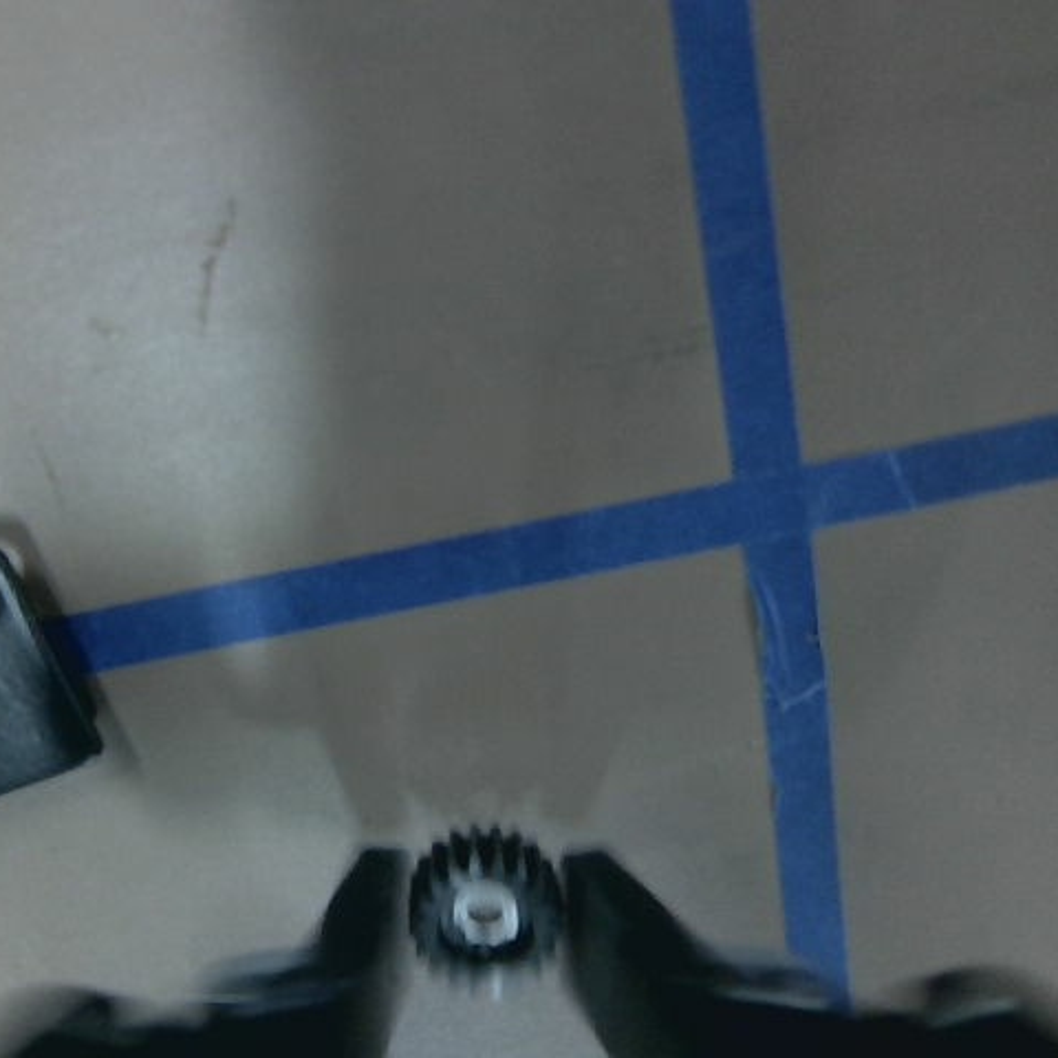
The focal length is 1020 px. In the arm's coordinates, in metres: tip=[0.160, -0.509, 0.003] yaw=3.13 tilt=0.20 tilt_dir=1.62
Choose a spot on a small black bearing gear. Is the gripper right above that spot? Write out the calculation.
Small black bearing gear: pixel (488, 904)
Where the gripper would land: (481, 898)
Gap right in the image ≈ 0.000 m
Gap up in the image ≈ 0.006 m
Image right, in the arm's axes = (cos(yaw), sin(yaw)) = (cos(3.13), sin(3.13)) = (-1.000, 0.012)
Image up, in the arm's axes = (-sin(yaw), cos(yaw)) = (-0.012, -1.000)
Move = gap right * image right + gap up * image up = 0.000 * (-1.000, 0.012) + 0.006 * (-0.012, -1.000) = (0.000, -0.006) m
New position = tip + move = (0.160, -0.509) + (0.000, -0.006) = (0.160, -0.515) m
Length of the move = sqrt(0.000^2 + (-0.006)^2) = 0.006 m
Lined up (within 0.02 m)? 0.006 < 0.02, so yes
